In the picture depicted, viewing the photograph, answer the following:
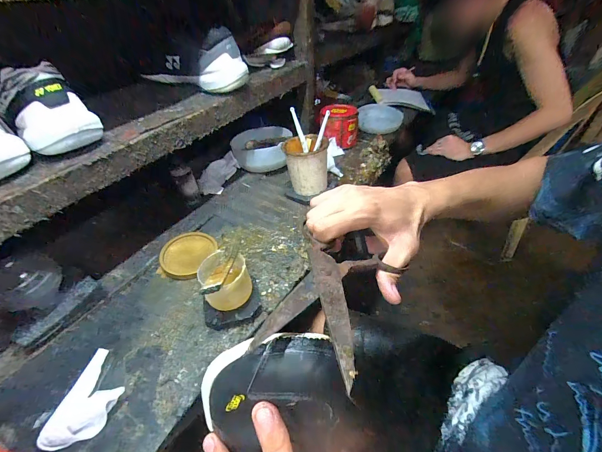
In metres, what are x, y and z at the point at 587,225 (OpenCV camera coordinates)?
(0.316, -0.001, 0.307)

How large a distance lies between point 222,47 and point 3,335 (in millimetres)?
539

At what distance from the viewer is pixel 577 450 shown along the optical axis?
20.1 cm

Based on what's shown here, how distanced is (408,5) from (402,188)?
1361 millimetres

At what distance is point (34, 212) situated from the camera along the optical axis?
34.2cm

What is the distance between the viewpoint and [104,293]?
1.535 feet

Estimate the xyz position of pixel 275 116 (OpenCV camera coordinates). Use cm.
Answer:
(-6.2, -26.8, 71.0)

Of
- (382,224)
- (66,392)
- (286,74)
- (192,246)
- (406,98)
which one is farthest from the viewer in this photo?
(406,98)

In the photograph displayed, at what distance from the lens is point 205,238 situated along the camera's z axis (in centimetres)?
54.7

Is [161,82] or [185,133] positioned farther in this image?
[161,82]

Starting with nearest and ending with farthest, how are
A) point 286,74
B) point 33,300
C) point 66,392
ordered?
point 66,392 → point 33,300 → point 286,74

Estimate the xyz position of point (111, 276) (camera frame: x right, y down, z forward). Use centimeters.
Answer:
(-31.5, 8.3, 49.2)

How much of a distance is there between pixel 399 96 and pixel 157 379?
120.8 cm

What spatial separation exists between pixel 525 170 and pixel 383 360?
374 mm

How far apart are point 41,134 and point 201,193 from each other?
0.991ft

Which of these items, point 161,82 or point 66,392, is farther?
point 161,82

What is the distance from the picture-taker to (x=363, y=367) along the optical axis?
50.4cm

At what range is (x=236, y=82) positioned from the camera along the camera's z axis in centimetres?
53.1

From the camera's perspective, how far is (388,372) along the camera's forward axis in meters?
0.498

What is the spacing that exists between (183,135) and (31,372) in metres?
0.382

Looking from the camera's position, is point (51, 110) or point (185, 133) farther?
point (185, 133)

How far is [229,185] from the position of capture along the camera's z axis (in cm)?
68.1

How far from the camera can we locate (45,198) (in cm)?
34.7
